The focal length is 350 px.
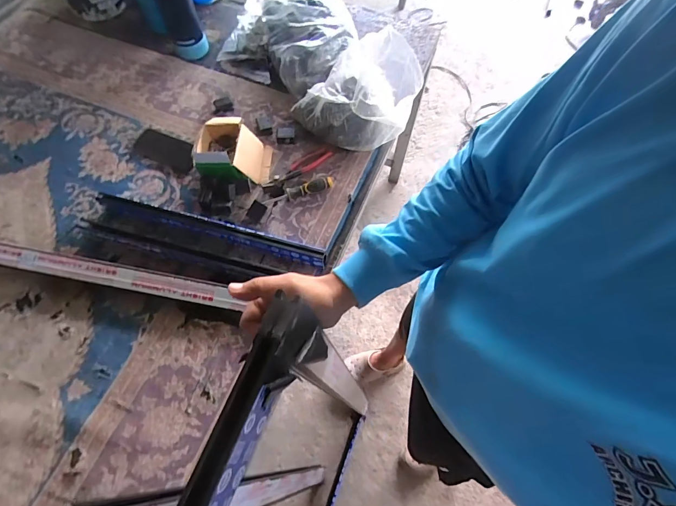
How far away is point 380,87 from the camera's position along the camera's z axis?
2.651 ft

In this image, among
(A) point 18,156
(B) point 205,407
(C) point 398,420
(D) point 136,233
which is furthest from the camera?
(C) point 398,420

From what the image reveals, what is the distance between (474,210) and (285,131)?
0.611m

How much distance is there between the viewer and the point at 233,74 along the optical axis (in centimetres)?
98.7

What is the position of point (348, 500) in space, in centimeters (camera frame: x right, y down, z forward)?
(3.5, 84.7, 120.7)

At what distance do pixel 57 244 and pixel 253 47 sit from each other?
2.343 feet

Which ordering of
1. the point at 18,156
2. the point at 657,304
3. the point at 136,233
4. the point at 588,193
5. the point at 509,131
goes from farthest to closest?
the point at 18,156 → the point at 136,233 → the point at 509,131 → the point at 588,193 → the point at 657,304

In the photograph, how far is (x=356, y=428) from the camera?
124.3cm

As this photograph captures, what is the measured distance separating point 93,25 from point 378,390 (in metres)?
1.529

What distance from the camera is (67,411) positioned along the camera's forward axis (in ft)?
2.086

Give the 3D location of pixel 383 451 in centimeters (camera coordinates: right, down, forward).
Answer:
(16.4, 71.2, 126.5)

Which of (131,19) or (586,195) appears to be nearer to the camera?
(586,195)

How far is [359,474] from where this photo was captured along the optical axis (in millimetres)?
1239

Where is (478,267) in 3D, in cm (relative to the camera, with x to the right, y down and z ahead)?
(14.1, 1.5, 35.2)

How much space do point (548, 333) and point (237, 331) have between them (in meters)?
0.571

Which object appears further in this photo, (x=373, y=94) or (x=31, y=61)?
(x=31, y=61)

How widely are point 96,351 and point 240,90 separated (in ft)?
2.356

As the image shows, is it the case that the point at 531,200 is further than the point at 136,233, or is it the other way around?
the point at 136,233

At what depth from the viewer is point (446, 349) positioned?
0.393 meters

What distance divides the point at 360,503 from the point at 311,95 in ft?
4.253

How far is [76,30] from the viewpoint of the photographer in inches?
41.91

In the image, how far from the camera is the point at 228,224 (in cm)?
74.8

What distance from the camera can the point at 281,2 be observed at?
960mm
